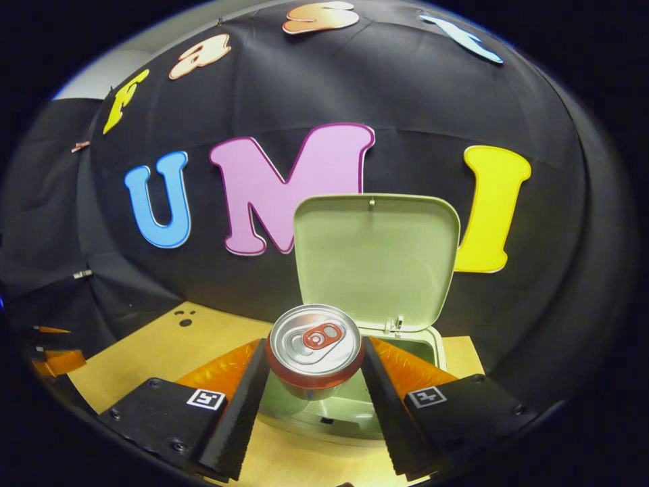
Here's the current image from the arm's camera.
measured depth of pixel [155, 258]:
60.9 cm
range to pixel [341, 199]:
23.1 cm
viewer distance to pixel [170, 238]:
51.5 cm
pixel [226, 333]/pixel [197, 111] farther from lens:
pixel [226, 333]
